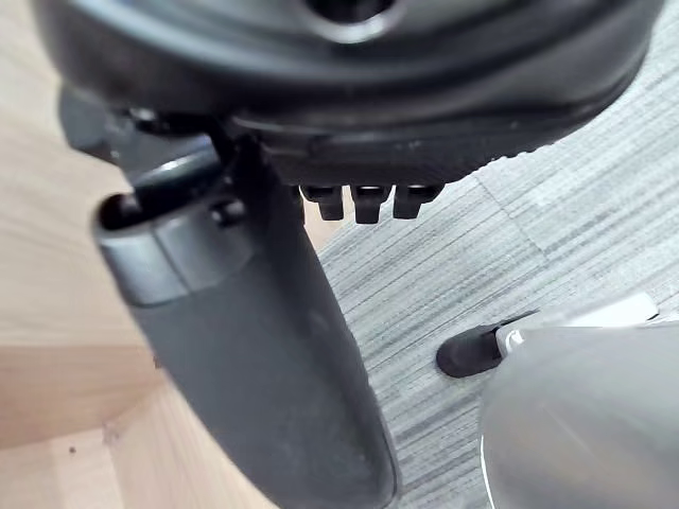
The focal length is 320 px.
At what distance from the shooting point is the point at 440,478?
53.6cm

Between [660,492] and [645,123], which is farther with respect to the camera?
[645,123]

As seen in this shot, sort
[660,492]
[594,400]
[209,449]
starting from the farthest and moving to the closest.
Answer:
1. [209,449]
2. [594,400]
3. [660,492]

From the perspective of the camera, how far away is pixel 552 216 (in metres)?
0.553

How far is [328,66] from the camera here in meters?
0.046

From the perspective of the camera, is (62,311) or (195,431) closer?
(62,311)

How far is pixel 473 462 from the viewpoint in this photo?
1.718ft

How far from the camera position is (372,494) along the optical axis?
0.086 meters

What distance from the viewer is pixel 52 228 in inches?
11.16

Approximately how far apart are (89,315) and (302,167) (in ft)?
1.438

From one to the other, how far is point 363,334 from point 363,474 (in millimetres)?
553

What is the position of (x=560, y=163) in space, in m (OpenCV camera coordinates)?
(0.378, -0.165, 0.565)

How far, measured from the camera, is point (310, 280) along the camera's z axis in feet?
0.207

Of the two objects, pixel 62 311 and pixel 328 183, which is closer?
pixel 328 183

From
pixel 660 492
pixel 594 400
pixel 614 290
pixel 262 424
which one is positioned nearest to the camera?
pixel 262 424

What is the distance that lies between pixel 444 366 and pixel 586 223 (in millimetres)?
338

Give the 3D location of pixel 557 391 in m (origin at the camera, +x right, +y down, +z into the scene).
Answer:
(0.095, 0.061, 0.144)

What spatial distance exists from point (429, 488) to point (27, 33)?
718mm

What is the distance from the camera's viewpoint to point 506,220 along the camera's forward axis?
1.895ft

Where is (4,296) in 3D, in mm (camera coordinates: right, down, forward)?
(-321, 37, 295)

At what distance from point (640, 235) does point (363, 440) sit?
63.5 centimetres

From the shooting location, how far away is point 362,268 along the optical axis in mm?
654

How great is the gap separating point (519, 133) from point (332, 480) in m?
0.088
